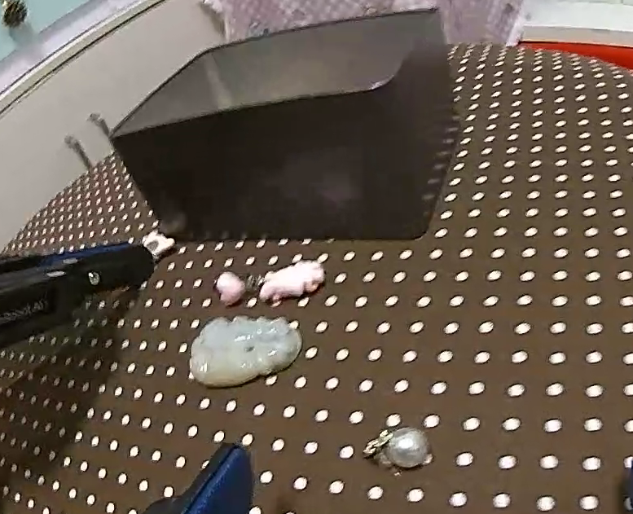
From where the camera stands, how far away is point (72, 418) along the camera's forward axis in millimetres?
193

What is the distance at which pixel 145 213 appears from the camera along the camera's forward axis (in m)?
0.297

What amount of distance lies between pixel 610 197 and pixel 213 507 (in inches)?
7.30

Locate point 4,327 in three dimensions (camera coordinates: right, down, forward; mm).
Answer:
(-105, 19, 143)

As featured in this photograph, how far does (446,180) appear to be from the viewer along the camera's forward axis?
0.223m

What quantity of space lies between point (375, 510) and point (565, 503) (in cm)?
5.2

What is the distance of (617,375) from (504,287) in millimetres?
52

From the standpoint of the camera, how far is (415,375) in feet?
0.504

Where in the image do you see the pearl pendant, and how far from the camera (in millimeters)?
(405, 448), 129 millimeters

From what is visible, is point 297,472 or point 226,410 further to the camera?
point 226,410

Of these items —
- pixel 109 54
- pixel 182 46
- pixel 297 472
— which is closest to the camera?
pixel 297 472

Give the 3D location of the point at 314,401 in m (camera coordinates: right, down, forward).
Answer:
(-0.002, 0.047, 0.159)

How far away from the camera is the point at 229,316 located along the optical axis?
8.00 inches

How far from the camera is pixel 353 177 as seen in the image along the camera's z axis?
18.8 centimetres

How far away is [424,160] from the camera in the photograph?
19.6 cm

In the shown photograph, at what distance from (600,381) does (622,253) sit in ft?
0.193

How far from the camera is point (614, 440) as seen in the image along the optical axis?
4.48 inches

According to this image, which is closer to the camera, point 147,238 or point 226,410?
point 226,410
